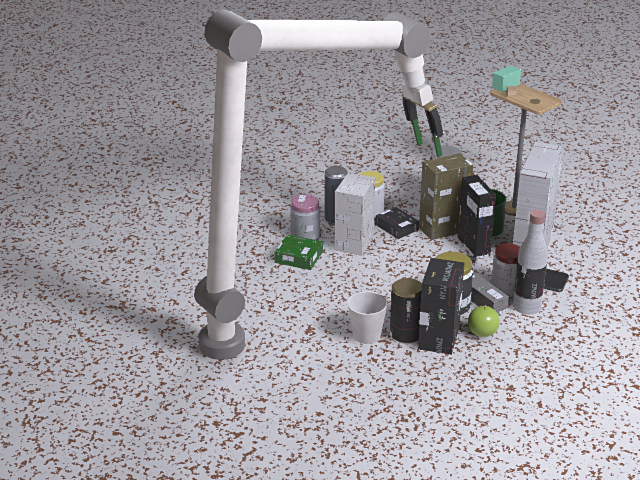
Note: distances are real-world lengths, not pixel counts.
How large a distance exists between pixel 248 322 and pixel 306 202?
1.184 feet

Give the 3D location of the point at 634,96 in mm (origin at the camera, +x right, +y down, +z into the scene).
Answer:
(900, -411, 3317)

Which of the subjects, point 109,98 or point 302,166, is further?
point 109,98

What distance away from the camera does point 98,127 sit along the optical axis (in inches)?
124.42

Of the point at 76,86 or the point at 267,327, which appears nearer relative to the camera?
the point at 267,327

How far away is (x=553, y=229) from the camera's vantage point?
2718 mm

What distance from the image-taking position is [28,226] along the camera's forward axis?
2.733m

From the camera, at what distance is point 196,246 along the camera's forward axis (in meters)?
2.659

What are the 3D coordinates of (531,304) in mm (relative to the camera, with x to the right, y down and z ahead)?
(442, 135, 2421)

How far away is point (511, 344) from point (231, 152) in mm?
707

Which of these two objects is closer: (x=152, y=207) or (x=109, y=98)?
(x=152, y=207)

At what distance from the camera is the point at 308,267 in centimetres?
257.3

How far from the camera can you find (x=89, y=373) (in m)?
2.275

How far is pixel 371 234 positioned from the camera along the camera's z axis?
8.765 feet

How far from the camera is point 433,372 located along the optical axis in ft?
7.466

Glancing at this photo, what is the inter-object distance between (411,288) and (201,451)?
53.3cm

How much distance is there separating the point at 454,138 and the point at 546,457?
122.3 cm
